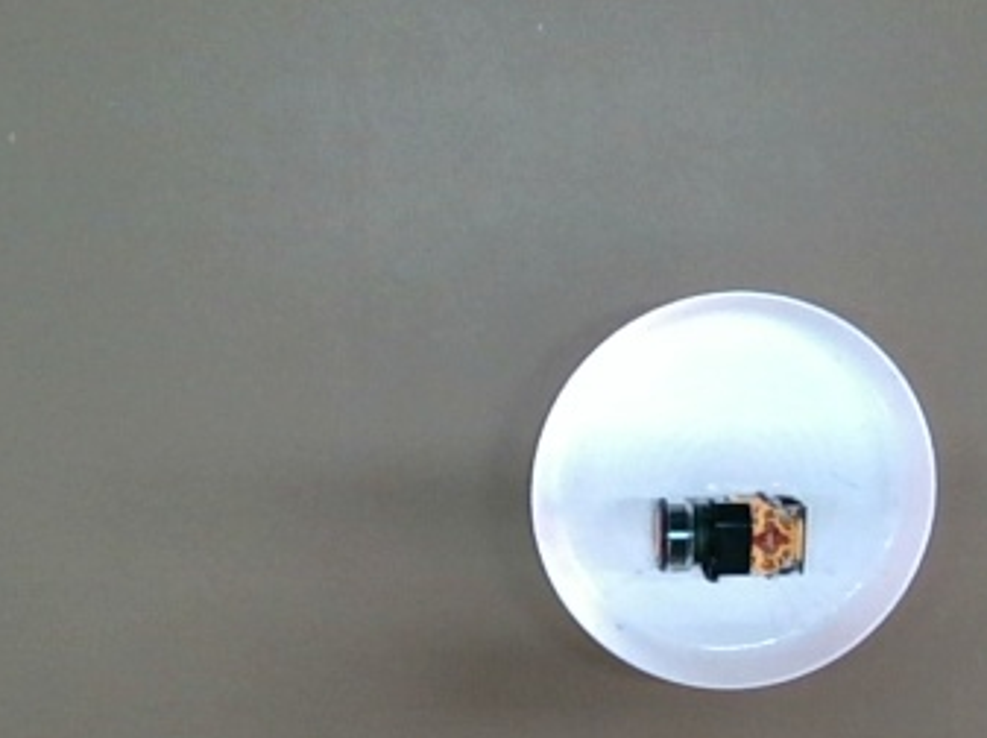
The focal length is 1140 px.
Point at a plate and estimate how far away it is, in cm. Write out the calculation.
Pixel: (727, 396)
Edges: (590, 634), (878, 346)
Span in the image = sqrt((878 - 590)^2 + (634 - 346)^2) = 407 px
Real span ≈ 18.6 cm
Depth = focal length * real span / span in the image = 1140 * 18.6 / 407 = 52.1 cm
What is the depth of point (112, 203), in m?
0.511
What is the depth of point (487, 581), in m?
0.549
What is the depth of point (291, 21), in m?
0.494
